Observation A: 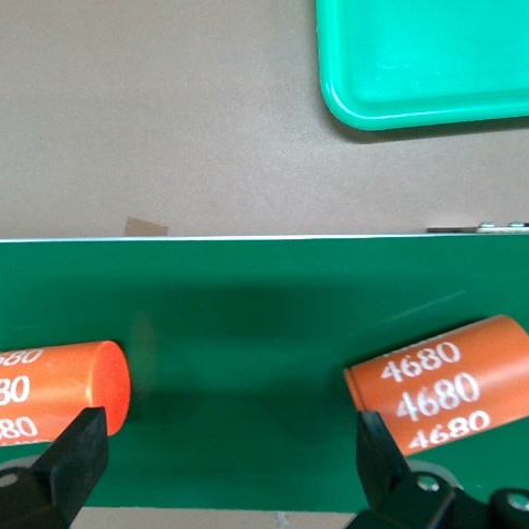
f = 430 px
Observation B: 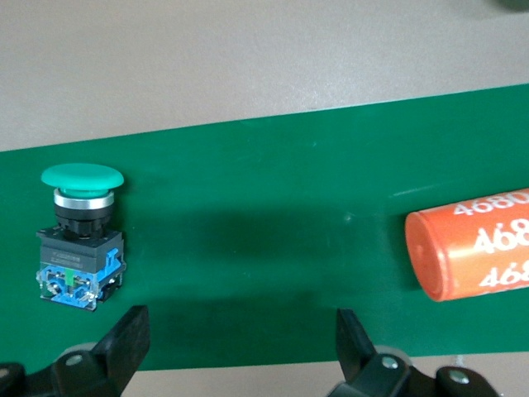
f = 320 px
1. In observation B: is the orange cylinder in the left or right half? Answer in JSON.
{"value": "right"}
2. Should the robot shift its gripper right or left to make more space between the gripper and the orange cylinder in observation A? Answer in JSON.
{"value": "left"}
